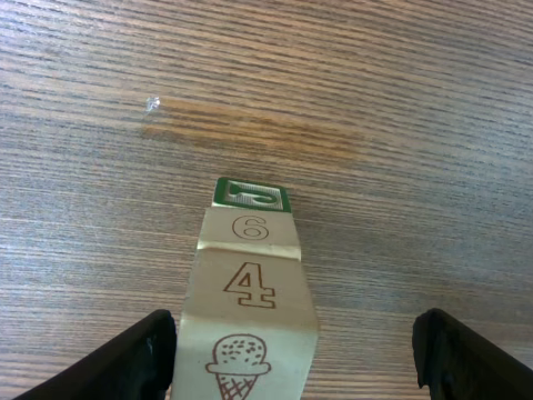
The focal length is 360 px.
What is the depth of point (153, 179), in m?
0.153
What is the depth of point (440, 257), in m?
0.186
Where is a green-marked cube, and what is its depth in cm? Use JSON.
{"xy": [240, 193], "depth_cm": 14.4}
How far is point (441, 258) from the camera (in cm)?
18.7
